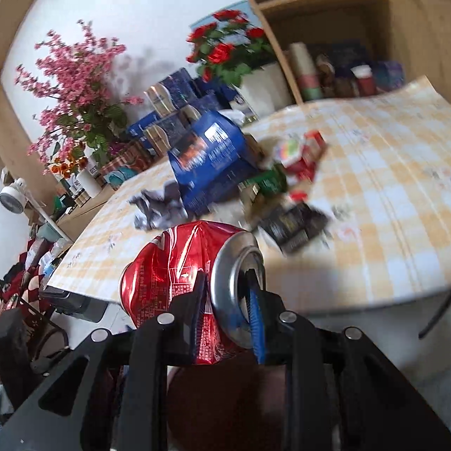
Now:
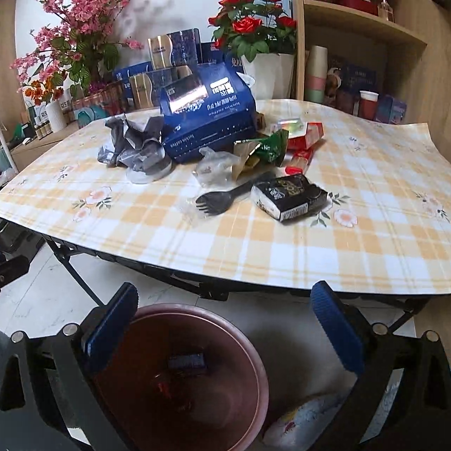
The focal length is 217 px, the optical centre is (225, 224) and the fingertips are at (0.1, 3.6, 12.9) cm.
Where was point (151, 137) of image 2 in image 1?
[172, 200]
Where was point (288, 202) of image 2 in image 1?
[289, 238]
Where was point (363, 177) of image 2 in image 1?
[367, 176]
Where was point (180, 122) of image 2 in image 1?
[192, 179]
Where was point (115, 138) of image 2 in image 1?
[143, 208]
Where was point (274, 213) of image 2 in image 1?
[278, 250]
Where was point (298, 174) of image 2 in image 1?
[299, 203]
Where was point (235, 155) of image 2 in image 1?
[242, 200]
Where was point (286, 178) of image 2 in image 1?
[287, 212]
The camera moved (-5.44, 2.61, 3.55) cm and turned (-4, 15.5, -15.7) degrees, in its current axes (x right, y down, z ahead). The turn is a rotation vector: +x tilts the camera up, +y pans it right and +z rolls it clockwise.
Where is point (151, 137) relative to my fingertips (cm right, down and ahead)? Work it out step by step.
Match in image 1: (172, 200)
Lens distortion: too large to triangulate
Estimated depth ≈ 26.8 cm
Right of the camera ≈ -10.1 cm
Down from the camera ≈ -11.8 cm
Offset = (right, down, depth) − fingertips = (-10.1, -11.8, 26.8) − (0.1, 3.6, 12.9) = (-10.2, -15.4, 13.9) cm
Between the fingers? no
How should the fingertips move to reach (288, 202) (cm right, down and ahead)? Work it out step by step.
Match in image 1: (289, 238)
Lens distortion: small
Corrected for the turn = (289, 238) rotated by (4, -15.5, 15.7) degrees = (225, 231)
Shift in x = 225 − 288 = -63 px
Pixels from centre = 225 − 225 = 0 px
Depth = (focal length × move right − pixels from centre × move ahead) ÷ shift = (217 × (-5.44) − 0 × 3.55) ÷ (-63) = (-1180.48 − 0) ÷ (-63) = -1180.48 ÷ (-63) = 18.7 cm
Right of the camera ≈ 5.6 cm
Down from the camera ≈ -2.0 cm
Offset = (right, down, depth) − fingertips = (5.6, -2.0, 18.7) − (0.1, 3.6, 12.9) = (5.5, -5.6, 5.8) cm
Between the fingers? no
